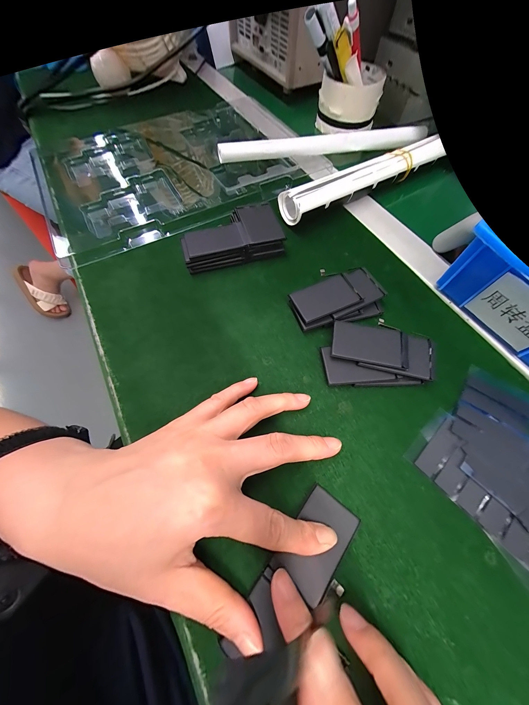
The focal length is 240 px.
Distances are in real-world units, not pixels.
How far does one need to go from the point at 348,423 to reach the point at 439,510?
0.07 metres

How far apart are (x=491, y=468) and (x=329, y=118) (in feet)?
1.54

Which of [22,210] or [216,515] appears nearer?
[216,515]

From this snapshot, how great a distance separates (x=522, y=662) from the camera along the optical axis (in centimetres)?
12.5

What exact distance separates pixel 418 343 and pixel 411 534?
13.2 centimetres

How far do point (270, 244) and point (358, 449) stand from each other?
0.20 metres

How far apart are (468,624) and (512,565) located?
43mm

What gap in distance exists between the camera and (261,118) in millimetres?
485

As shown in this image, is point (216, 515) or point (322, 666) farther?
point (216, 515)

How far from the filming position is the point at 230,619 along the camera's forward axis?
11.7 cm

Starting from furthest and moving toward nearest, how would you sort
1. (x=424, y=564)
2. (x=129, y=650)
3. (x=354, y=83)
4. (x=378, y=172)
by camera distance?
(x=354, y=83)
(x=378, y=172)
(x=129, y=650)
(x=424, y=564)

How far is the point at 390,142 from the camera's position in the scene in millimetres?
332

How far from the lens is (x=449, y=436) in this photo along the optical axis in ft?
0.56

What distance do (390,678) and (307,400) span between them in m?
0.13

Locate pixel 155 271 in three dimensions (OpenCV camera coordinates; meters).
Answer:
(-0.110, -0.082, 0.239)

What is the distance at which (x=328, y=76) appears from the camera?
12.53 inches

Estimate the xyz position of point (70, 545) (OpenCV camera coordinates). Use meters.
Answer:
(-0.091, 0.091, 0.110)

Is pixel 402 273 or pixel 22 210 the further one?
pixel 22 210

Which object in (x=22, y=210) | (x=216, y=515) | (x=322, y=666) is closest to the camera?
(x=322, y=666)

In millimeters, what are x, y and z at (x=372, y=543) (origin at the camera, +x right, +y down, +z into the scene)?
(67, 118, 145)

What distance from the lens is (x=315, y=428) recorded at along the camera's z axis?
175 mm

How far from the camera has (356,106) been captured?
32.7 cm

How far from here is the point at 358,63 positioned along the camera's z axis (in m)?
0.30
